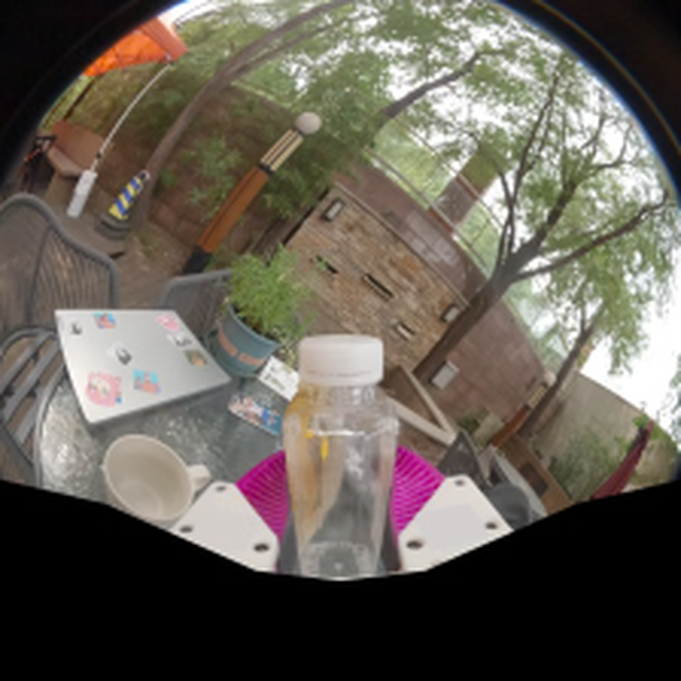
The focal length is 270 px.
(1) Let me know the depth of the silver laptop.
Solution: approx. 0.33 metres
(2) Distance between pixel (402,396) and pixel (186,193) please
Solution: approx. 3.88 metres
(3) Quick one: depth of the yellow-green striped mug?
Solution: I can't see the yellow-green striped mug here.
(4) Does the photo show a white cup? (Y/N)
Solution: Y
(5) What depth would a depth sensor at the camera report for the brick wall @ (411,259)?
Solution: approx. 3.38 metres
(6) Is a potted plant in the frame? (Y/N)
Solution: Y
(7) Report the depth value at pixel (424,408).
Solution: approx. 2.89 metres
